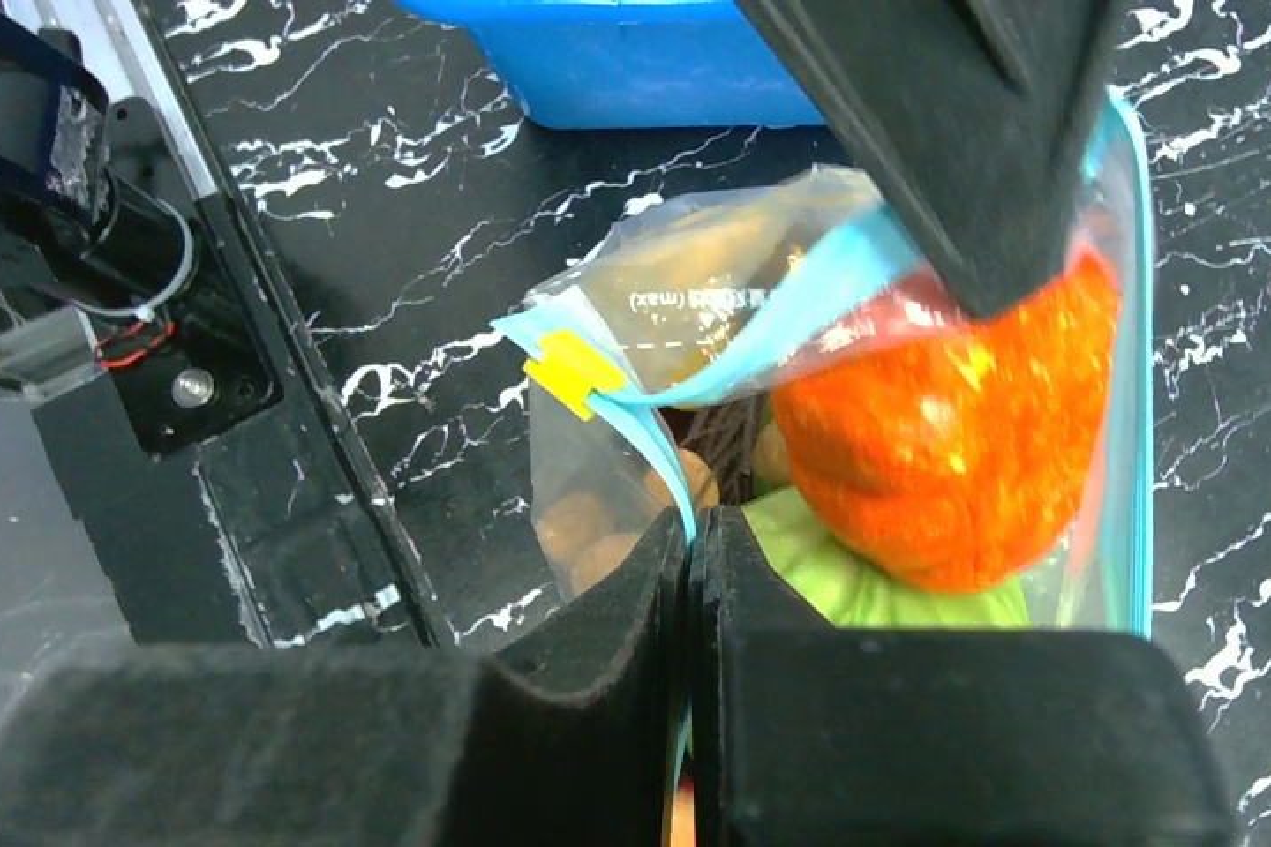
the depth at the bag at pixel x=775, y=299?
around 13.0 centimeters
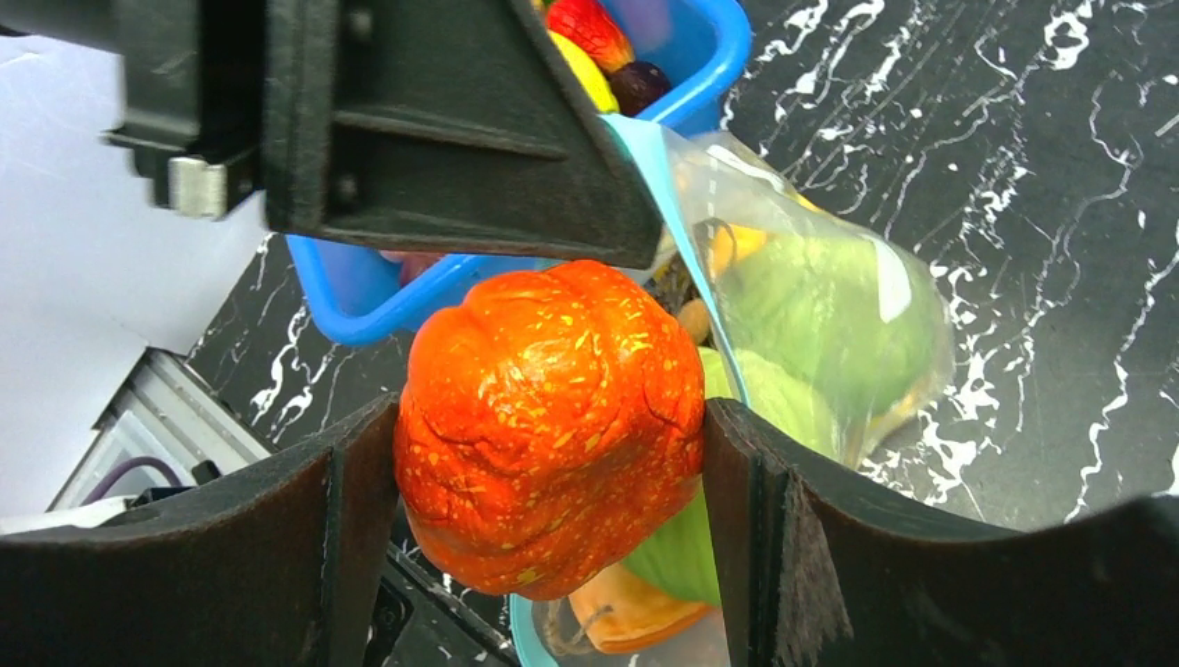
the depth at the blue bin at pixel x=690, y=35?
around 37.7 centimeters
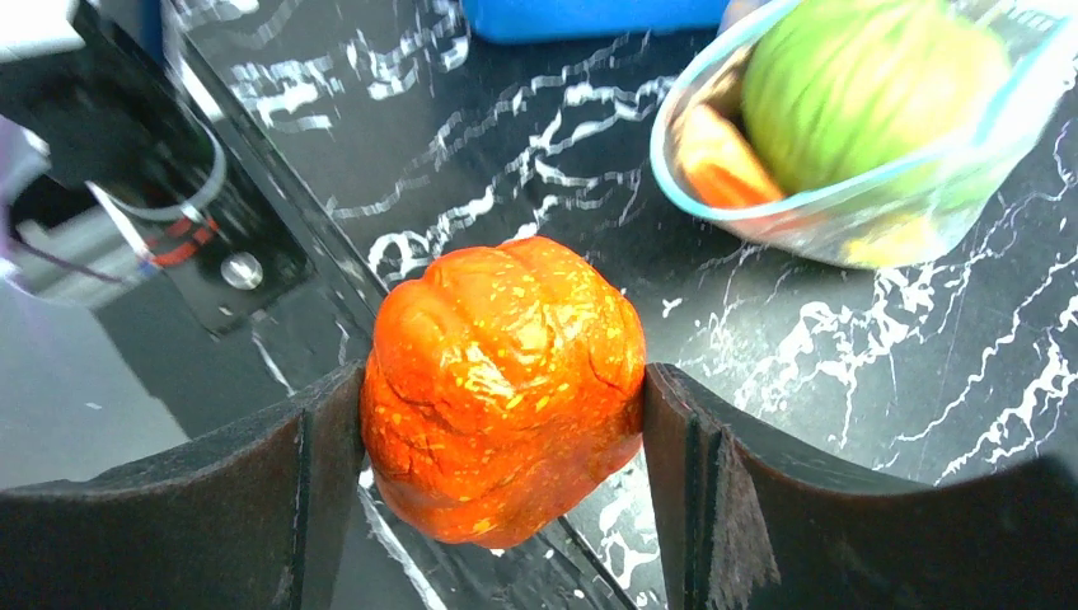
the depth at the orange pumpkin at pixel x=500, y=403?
around 11.1 centimeters
